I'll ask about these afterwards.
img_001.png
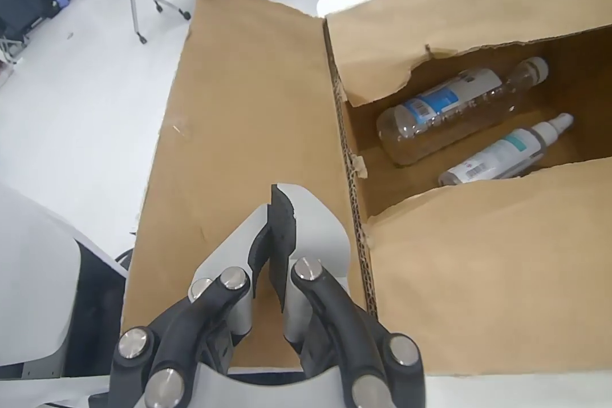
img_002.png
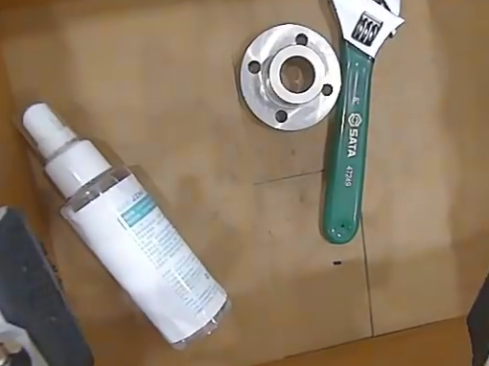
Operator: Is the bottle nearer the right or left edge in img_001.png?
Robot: right
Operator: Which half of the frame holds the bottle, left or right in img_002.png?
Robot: left
